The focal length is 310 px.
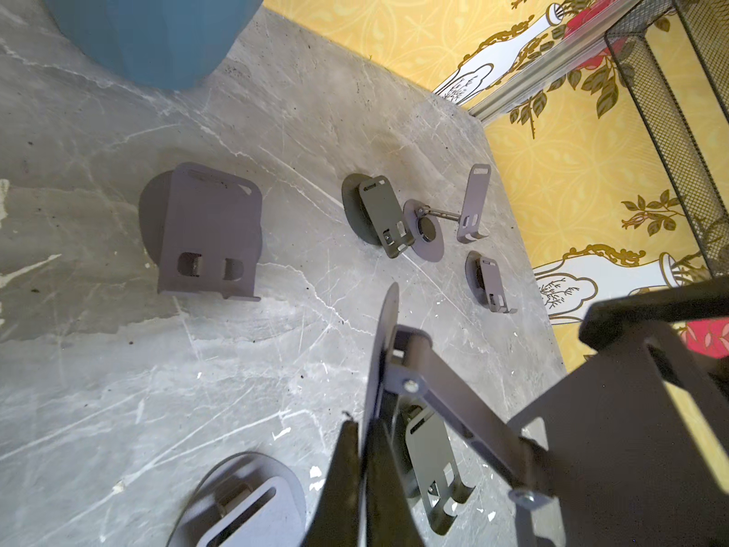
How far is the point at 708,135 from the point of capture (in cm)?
51.3

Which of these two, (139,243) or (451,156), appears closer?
(139,243)

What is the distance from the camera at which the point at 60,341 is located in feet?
0.498

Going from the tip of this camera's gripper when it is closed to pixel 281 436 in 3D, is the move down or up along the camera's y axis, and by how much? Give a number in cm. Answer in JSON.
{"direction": "down", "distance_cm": 5.9}

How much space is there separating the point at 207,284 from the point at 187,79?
5.75 inches

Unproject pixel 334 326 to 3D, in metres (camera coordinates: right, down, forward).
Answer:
(-0.027, 0.043, 0.273)

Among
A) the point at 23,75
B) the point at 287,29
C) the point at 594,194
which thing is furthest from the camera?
the point at 594,194

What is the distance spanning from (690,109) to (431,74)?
0.430m

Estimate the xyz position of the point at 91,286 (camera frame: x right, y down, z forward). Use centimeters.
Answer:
(-15.3, 0.6, 16.5)

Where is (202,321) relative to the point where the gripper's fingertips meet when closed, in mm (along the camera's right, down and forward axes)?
(-105, -19, 104)

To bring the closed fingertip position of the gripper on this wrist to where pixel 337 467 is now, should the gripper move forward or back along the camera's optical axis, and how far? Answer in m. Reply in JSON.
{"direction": "back", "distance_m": 0.022}

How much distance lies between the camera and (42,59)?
0.573 ft

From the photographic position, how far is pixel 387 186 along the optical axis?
35.0 centimetres

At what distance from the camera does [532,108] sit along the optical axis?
0.672 meters

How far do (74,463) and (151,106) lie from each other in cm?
21.1

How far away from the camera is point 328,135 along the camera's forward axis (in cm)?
33.5

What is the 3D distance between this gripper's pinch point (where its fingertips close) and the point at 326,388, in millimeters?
162

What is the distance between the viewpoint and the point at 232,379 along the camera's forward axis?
0.204m

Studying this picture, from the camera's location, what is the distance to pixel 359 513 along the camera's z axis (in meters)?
0.064

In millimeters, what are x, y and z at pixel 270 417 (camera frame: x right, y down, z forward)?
(-66, 94, 215)

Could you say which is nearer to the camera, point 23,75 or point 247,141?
point 23,75

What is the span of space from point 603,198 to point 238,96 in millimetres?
678

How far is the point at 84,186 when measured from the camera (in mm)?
174

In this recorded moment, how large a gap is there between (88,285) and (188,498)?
12.6 cm

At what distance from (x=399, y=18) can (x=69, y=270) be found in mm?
474

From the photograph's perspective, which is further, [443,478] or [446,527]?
[443,478]

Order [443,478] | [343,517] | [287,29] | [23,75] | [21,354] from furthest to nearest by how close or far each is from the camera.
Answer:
[287,29], [443,478], [23,75], [21,354], [343,517]
